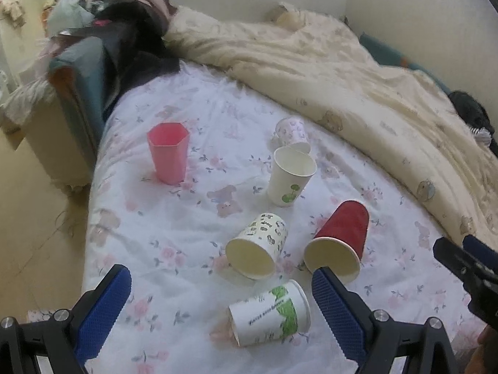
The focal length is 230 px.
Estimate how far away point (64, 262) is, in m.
0.735
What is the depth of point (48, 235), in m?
0.793
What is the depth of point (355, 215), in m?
0.290
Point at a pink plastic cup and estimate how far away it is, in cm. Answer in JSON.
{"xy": [167, 139], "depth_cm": 34.8}
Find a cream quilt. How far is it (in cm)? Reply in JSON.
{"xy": [307, 61], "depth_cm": 63.6}
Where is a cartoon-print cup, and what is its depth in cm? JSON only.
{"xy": [252, 253], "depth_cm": 26.1}
